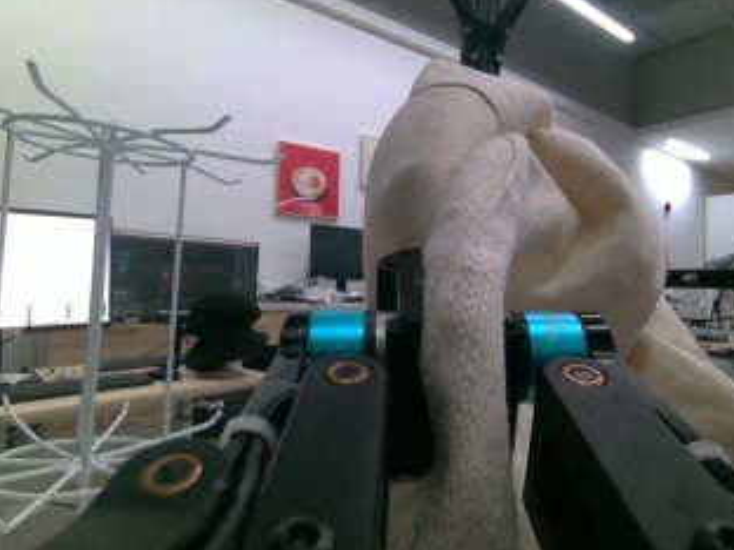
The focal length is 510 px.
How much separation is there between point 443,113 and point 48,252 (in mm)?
1744

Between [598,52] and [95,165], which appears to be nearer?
[95,165]

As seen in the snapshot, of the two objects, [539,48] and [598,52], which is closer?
[539,48]

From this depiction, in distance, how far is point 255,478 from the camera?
0.061 m

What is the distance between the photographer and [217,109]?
3.177 m

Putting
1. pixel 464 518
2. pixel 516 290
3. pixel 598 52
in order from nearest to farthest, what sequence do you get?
1. pixel 464 518
2. pixel 516 290
3. pixel 598 52

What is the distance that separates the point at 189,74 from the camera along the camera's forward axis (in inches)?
121.01

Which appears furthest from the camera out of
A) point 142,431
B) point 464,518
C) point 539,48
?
point 539,48

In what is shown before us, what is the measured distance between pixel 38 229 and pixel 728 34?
5794mm

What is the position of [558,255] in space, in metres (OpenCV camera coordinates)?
(0.056, -0.006, 0.148)

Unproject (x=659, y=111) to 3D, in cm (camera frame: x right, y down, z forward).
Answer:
(303.0, -169.2, 514.1)

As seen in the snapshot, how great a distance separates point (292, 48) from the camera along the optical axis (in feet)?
11.261

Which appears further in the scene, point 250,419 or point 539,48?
point 539,48

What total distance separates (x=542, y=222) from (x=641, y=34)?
590.7 centimetres

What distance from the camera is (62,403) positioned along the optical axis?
131.8cm

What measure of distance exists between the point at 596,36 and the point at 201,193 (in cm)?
420.5

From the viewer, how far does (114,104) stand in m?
2.867

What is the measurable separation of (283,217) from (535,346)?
3.430 meters

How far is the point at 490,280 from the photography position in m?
0.085

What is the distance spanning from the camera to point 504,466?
0.246ft

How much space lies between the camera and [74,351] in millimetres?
2313

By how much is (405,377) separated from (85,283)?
1804 millimetres

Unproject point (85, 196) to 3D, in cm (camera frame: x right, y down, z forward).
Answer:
(-152.7, -42.9, 281.5)
